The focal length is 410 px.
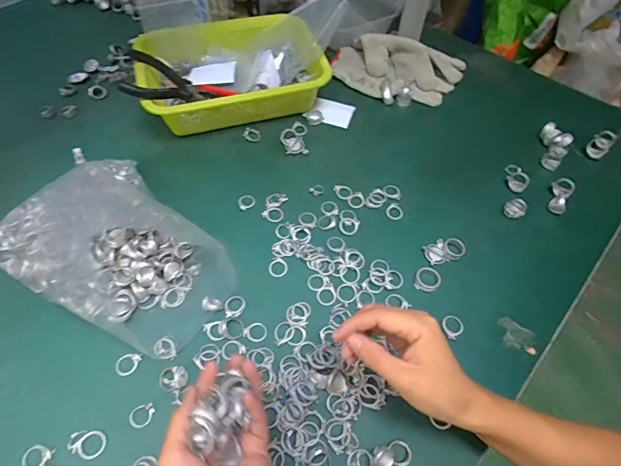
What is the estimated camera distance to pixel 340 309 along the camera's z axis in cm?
44.9

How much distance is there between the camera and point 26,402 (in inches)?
15.80

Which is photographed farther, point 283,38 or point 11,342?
point 283,38

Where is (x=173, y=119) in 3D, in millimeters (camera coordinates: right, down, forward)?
(-194, -161, 574)

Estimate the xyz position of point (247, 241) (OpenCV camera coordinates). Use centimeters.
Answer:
(-7.8, 1.1, 50.1)

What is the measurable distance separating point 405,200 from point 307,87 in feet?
0.726

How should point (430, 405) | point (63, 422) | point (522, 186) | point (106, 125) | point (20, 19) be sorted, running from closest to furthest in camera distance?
1. point (430, 405)
2. point (63, 422)
3. point (522, 186)
4. point (106, 125)
5. point (20, 19)

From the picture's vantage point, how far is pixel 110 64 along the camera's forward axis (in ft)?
2.255

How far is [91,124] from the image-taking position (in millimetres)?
611

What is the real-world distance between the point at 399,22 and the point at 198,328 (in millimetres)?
646

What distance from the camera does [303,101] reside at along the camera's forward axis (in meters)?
0.617

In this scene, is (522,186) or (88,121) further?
(88,121)

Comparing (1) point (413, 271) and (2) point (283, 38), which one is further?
(2) point (283, 38)

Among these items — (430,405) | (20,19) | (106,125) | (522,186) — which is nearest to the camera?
(430,405)

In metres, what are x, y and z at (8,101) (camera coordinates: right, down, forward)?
(-0.466, -0.204, 0.625)

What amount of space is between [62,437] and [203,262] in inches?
8.36

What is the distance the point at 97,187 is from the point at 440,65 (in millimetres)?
576

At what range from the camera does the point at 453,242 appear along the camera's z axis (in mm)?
496

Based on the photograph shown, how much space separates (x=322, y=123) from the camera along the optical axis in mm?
634

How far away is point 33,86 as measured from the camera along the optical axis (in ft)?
2.124

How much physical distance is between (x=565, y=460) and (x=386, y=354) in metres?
0.162

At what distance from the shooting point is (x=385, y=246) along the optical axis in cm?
49.9

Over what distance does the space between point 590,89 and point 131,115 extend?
1.508m
